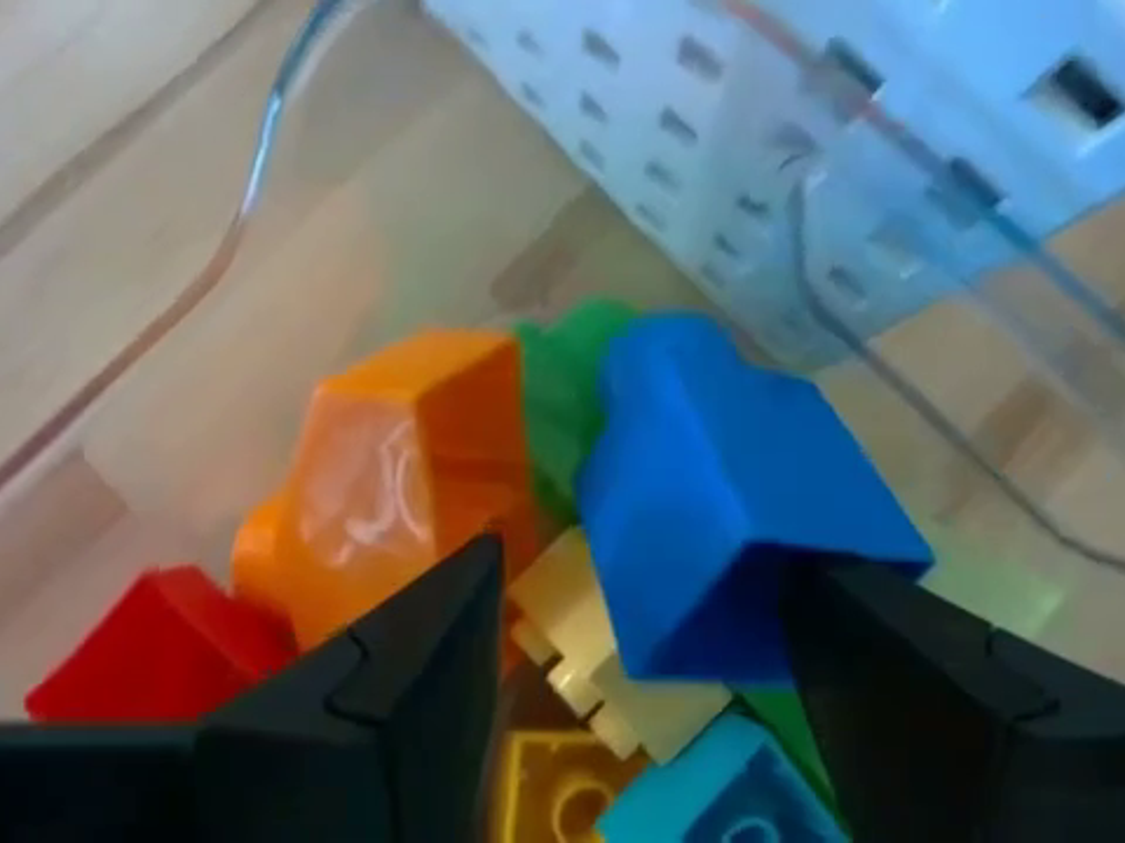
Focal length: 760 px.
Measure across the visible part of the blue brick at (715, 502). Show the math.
Actual size ≈ 4.5 cm
Endpoints: (602, 588), (834, 413)
Size in the image = √((834 - 602)² + (588 - 413)²) = 291 px
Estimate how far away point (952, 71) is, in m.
0.079
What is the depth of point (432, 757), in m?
0.071
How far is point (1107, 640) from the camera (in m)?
0.178
